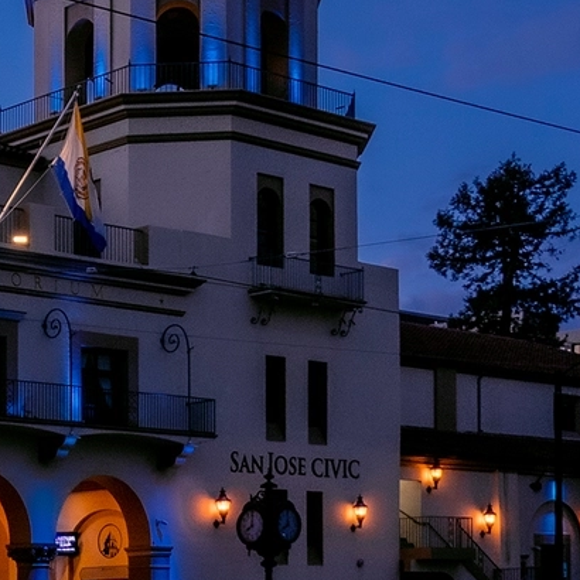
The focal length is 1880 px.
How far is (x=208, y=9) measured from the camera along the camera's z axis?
45.6 m

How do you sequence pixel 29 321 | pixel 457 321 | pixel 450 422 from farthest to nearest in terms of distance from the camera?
pixel 457 321 > pixel 450 422 > pixel 29 321

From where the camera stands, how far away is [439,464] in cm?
4959

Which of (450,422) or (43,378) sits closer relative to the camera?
(43,378)

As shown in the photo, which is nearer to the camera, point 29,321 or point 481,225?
point 29,321

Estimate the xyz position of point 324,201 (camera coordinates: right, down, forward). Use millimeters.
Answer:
(875, -2232, 47371)

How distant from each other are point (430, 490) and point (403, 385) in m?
2.83

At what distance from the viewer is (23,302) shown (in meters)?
40.4

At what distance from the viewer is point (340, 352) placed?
46.9 m

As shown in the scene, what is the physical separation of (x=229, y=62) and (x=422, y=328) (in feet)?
37.1

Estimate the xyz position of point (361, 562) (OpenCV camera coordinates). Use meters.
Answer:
(1.75, 6.69, 46.41)

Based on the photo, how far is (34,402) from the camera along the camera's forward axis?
4034 cm

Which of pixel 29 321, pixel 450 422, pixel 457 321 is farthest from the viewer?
pixel 457 321

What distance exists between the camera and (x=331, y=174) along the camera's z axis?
4755cm

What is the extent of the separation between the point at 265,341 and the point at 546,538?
1228cm

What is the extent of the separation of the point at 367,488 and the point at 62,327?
32.5ft

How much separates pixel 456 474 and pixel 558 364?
6769mm

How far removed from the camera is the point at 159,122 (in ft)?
147

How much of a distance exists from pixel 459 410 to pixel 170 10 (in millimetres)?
13830

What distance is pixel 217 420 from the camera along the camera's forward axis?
143 ft

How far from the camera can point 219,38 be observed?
45439mm

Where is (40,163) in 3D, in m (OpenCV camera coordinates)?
(-6.12, -3.10, 45.72)

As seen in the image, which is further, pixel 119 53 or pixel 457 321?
pixel 457 321
